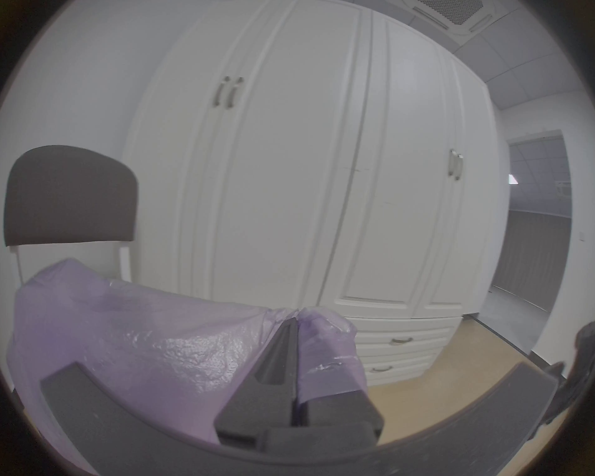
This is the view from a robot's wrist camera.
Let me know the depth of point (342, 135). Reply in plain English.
It's about 391 mm away.
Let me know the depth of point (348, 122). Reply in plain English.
It's about 384 mm away.
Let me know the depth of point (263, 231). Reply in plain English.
It's about 429 mm away.
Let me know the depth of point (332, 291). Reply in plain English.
It's about 469 mm away.
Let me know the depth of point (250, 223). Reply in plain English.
It's about 423 mm away.
